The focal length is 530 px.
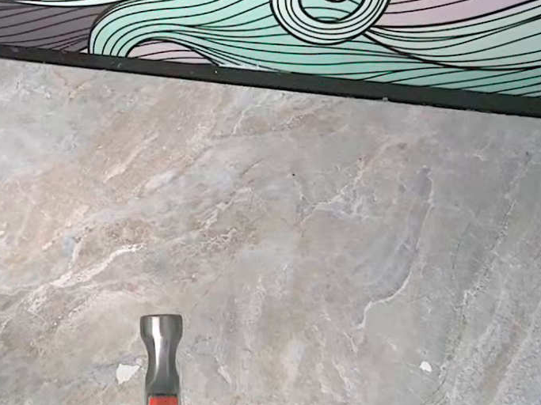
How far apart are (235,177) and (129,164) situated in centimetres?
11.3

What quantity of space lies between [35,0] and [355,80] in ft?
1.25

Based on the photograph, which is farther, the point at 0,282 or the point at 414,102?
the point at 414,102

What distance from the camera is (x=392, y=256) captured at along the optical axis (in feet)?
1.72

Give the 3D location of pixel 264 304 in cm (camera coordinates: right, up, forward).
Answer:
(-0.9, -8.4, 49.5)

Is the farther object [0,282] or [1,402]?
[0,282]

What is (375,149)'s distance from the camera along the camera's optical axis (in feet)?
1.90

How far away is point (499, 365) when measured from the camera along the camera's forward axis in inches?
19.23

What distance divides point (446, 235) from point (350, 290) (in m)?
0.10

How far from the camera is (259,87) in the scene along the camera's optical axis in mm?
616

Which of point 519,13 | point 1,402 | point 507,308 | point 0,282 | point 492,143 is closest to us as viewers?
point 1,402

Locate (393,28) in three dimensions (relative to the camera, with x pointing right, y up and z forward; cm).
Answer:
(11.8, 16.7, 57.7)

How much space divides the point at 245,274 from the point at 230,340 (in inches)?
2.35

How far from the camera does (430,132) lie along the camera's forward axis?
0.59m

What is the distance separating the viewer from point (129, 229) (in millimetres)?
517

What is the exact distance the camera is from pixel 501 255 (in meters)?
0.53

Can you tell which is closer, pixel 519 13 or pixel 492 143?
pixel 519 13

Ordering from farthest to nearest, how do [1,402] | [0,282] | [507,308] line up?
[507,308] → [0,282] → [1,402]

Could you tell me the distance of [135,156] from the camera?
558mm

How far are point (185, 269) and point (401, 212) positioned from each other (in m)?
0.21

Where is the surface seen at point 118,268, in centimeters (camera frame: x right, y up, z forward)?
(-14.7, -5.9, 49.7)

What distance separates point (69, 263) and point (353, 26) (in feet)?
1.21

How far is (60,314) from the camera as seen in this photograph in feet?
1.55
